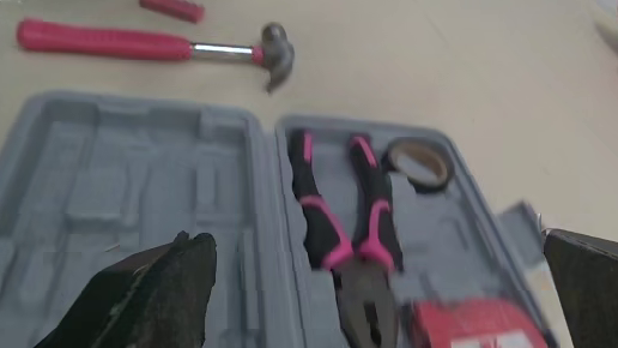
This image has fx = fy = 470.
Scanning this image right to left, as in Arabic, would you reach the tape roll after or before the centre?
before

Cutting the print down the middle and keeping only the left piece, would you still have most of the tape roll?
no

